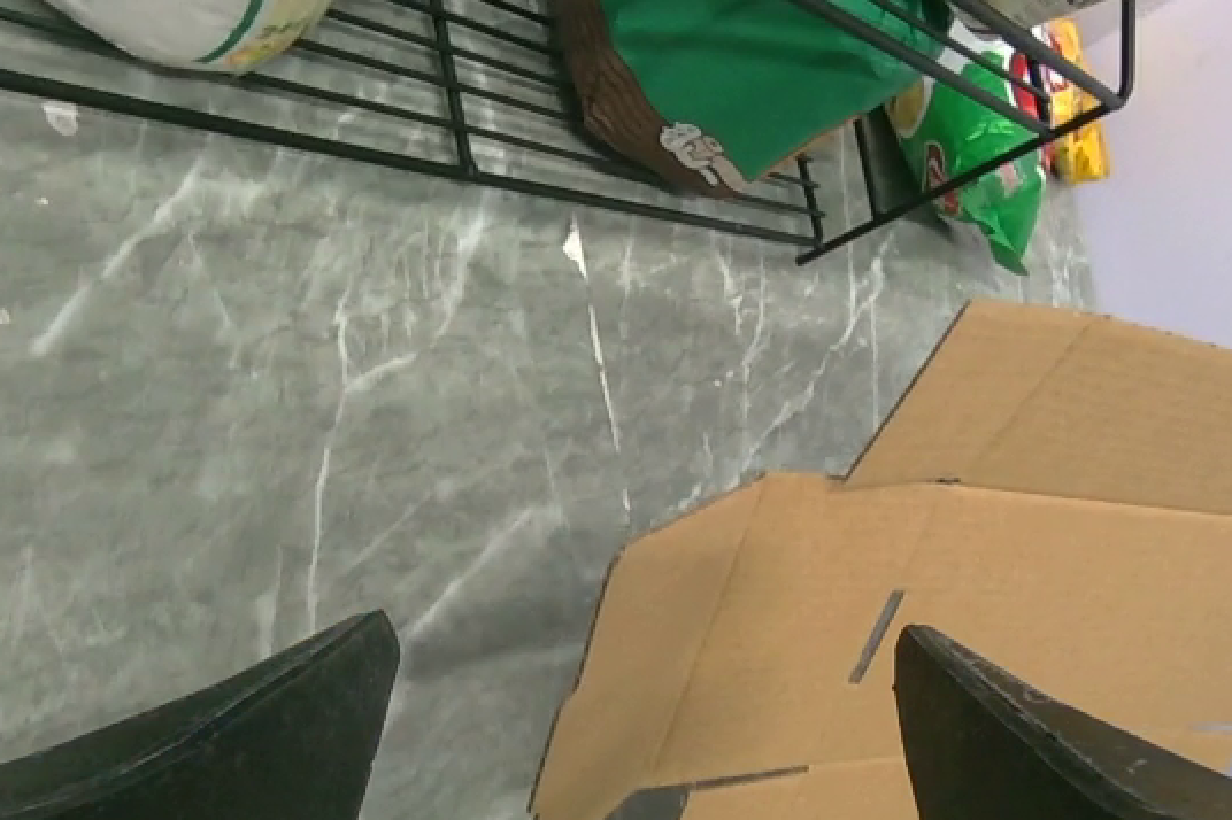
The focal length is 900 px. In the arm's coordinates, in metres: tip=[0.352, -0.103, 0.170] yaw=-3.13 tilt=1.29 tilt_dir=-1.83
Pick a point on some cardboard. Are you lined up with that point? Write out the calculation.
Cardboard: pixel (1115, 504)
Going straight down, the gripper lands at: (283, 706)
Offset right in the image ≈ 0.138 m
Offset up in the image ≈ 0.051 m
Image right, in the arm's axes = (cos(yaw), sin(yaw)) = (cos(-3.13), sin(-3.13)) = (-1.000, -0.012)
Image up, in the arm's axes = (-sin(yaw), cos(yaw)) = (0.012, -1.000)
Move = offset right * image right + offset up * image up = 0.138 * (-1.000, -0.012) + 0.051 * (0.012, -1.000) = (-0.137, -0.053) m
Goal = tip + move = (0.352, -0.103) + (-0.137, -0.053) = (0.215, -0.156) m
Distance to move = sqrt((-0.137)^2 + (-0.053)^2) = 0.147 m
Lined up (within 0.02 m)? 0.147 >= 0.02, so no
